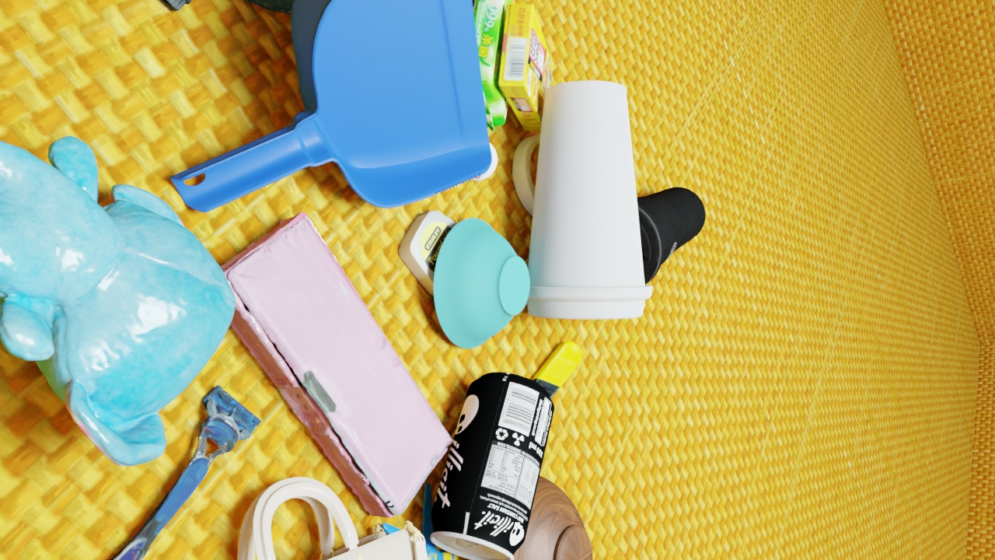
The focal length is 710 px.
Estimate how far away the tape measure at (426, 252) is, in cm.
64.3
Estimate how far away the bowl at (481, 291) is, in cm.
65.2
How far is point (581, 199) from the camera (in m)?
0.640
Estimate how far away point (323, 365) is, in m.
0.521
